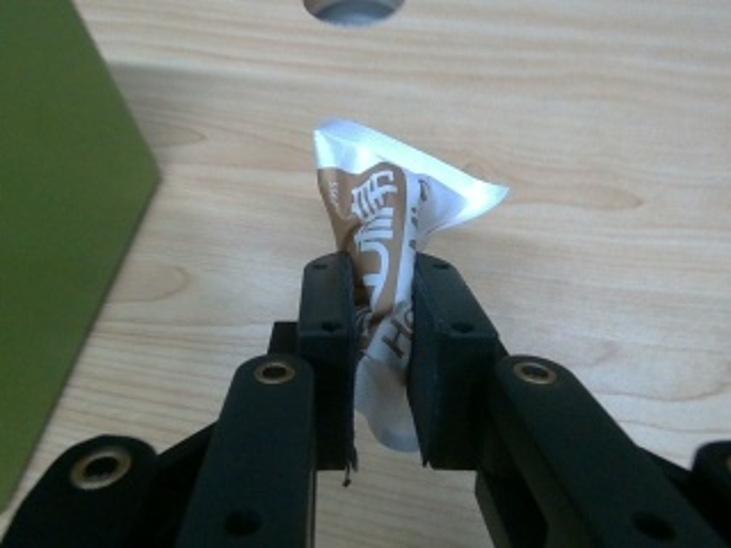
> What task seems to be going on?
A gripper is holding a small white-and-brown packet above a wooden surface.
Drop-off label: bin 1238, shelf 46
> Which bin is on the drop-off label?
The label says bin 1238.
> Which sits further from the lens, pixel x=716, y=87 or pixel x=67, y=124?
pixel x=716, y=87
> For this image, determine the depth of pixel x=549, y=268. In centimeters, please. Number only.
16.6
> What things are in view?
A black two-fingered gripper, a white-and-brown packet, a green object at the left, a light wood-grain surface and part of a round object or opening at the top are in view.
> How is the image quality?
The image is somewhat soft and low in resolution, but the scene is lit well enough to see clearly.
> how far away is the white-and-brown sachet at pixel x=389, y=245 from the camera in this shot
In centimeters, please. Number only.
10.0
